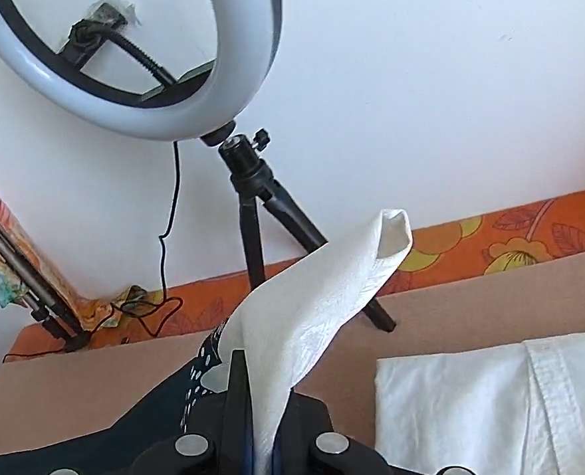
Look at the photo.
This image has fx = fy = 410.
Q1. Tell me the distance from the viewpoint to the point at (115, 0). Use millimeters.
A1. About 286 millimeters.

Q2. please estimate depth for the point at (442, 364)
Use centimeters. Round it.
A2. About 27 centimeters.

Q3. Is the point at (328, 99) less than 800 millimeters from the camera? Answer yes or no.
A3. Yes.

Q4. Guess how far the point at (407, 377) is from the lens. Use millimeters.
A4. About 271 millimeters.

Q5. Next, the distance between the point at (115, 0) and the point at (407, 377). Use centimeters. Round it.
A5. About 38 centimeters.

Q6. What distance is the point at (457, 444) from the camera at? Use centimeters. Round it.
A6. About 21 centimeters.

